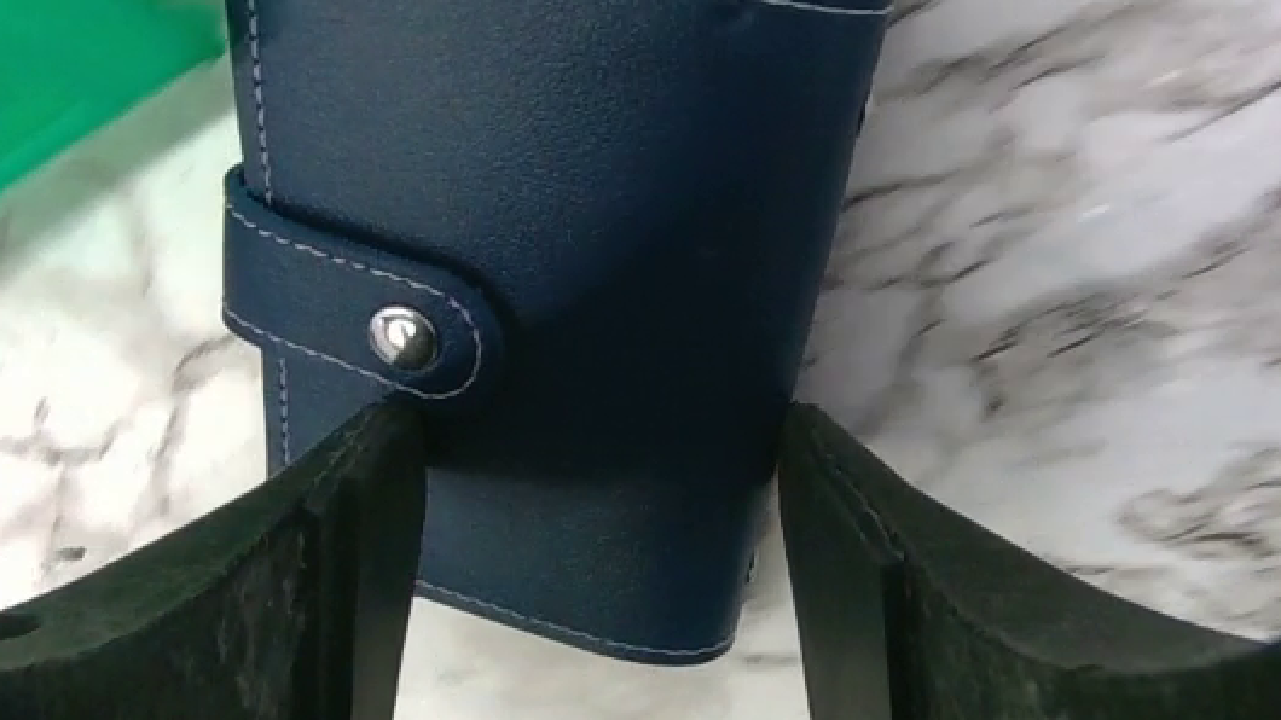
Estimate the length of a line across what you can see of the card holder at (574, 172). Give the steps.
Actual size ≈ 7.8 cm
Edge pixels: (224, 183), (808, 329)
Size in the image = √((808 - 224)² + (329 - 183)²) = 602 px
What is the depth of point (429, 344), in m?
0.135
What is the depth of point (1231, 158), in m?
0.126
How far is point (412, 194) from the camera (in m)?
0.128
